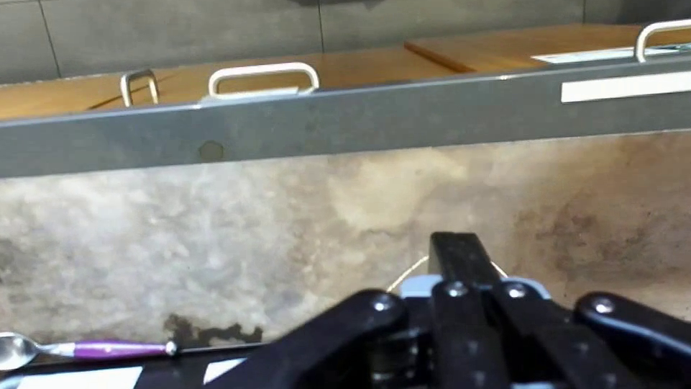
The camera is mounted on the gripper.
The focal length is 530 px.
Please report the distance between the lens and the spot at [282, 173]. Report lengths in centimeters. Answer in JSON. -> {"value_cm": 42.3}
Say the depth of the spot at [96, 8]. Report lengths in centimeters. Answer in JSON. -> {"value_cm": 120.6}
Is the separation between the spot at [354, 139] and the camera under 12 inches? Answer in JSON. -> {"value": false}
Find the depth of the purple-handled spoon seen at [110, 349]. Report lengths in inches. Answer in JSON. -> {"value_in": 17.9}
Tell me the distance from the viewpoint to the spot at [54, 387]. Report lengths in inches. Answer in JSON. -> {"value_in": 17.1}
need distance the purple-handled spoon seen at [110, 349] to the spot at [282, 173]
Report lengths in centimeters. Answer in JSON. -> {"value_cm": 21.4}
